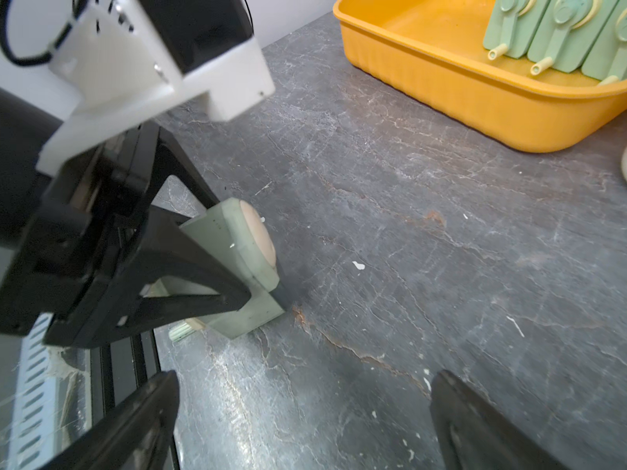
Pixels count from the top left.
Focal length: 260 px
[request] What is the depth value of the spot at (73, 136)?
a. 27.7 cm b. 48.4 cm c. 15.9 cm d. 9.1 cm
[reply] d
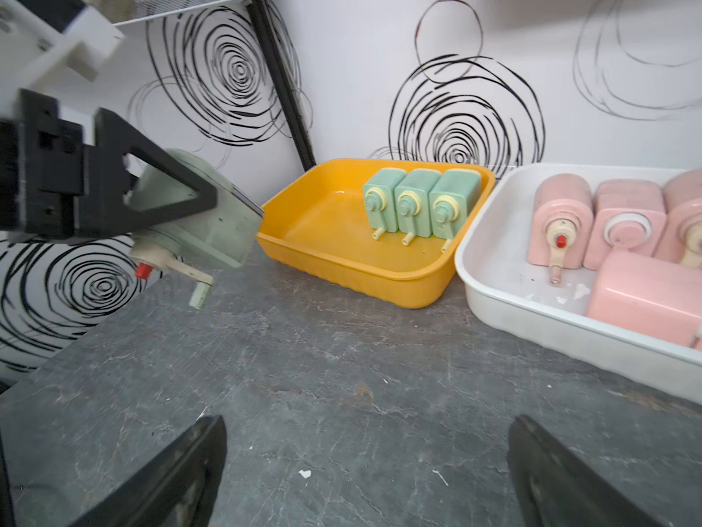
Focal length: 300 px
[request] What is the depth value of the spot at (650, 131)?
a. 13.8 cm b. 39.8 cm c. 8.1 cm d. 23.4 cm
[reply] b
